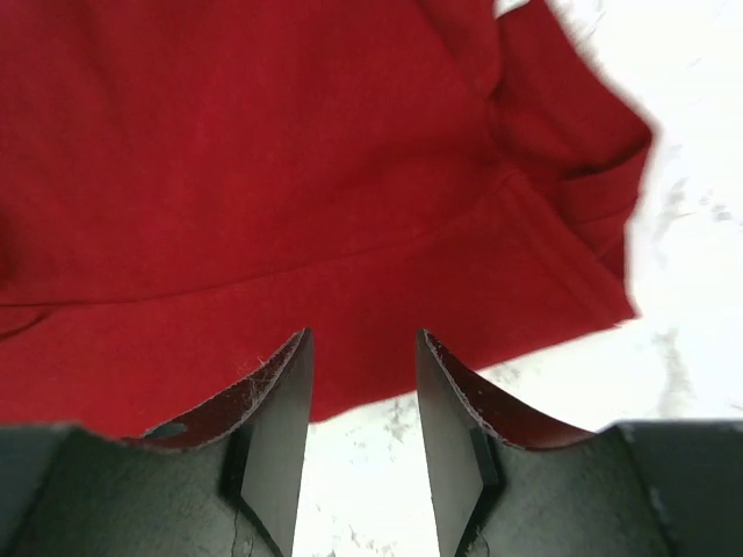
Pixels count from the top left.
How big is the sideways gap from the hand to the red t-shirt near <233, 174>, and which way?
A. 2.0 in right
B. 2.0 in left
B. 2.0 in left
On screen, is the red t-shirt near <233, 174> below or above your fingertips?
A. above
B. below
A. above
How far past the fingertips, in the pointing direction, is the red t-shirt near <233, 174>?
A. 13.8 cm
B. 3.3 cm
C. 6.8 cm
C. 6.8 cm
